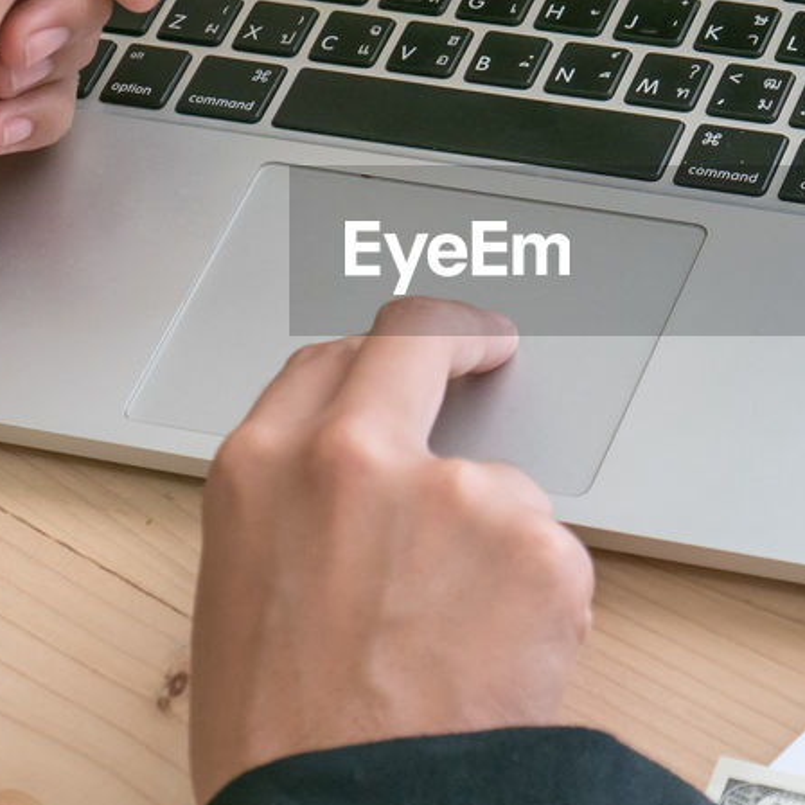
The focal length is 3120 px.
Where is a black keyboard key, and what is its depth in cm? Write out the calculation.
Pixel: (478, 124)
Opposite edges: (286, 97), (672, 148)
Span in the image = √((672 − 286)² + (148 − 97)²) = 389 px
True span ≈ 9.4 cm
Depth = focal length × true span ÷ span in the image = 3120 × 9.4 ÷ 389 = 75.4 cm
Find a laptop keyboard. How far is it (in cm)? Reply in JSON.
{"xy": [723, 24], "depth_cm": 75.4}
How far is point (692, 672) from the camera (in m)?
0.67
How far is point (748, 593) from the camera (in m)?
0.68
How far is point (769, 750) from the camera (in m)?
0.65
